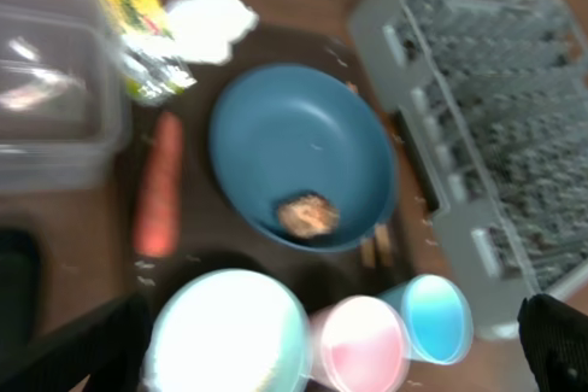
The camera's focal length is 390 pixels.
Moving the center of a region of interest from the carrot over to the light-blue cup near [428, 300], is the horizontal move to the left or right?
right
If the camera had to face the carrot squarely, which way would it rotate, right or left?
left
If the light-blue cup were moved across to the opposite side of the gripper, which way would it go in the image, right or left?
left
